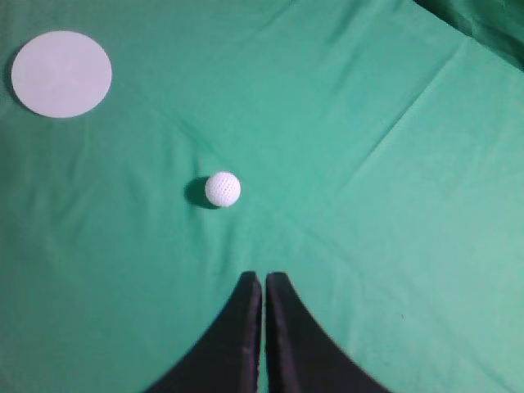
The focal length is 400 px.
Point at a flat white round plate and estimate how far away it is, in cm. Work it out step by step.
Pixel: (61, 74)
Endpoints: (11, 74), (112, 74)
Size in the image = 112 - 11 = 101 px
Physical size ≈ 12.9 cm
Distance = focal length × physical size / size in the image = 400 × 12.9 / 101 = 51.1 cm
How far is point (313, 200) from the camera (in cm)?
48.4
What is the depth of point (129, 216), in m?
0.468
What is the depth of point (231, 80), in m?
0.540
